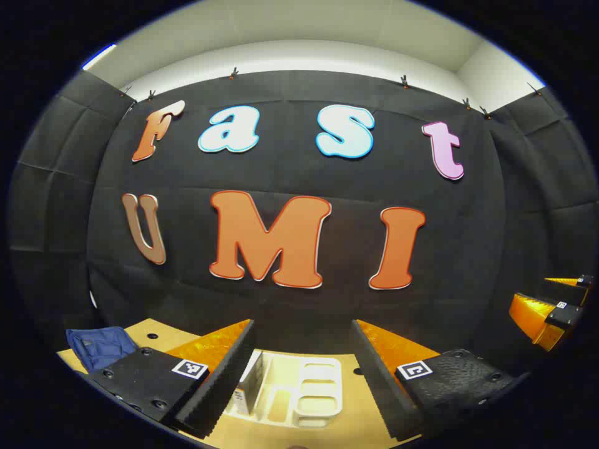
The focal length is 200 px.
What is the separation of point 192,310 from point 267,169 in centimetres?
72.1

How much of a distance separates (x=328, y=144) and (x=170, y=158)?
63.4 centimetres

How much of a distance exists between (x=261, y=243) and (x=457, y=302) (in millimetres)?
780

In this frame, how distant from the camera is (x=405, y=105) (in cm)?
61.9

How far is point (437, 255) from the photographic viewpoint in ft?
1.95

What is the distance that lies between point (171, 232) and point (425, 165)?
1.01 m

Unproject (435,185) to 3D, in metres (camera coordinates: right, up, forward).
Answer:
(0.513, 0.171, 0.616)

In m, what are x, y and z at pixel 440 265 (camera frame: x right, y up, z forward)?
(0.522, -0.168, 0.591)

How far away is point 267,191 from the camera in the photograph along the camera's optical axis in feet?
2.11

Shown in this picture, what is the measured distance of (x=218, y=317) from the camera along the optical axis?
0.69m

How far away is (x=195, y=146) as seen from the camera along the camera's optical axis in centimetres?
66.1

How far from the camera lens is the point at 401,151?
2.036ft

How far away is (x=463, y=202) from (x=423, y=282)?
40.7 cm

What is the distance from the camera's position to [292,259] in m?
0.64

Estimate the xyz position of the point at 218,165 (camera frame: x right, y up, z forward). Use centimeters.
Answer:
(-29.4, 24.3, 65.3)

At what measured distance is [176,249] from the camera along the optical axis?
0.66 m

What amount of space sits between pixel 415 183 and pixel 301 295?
2.005ft

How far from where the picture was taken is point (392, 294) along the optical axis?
1.970ft
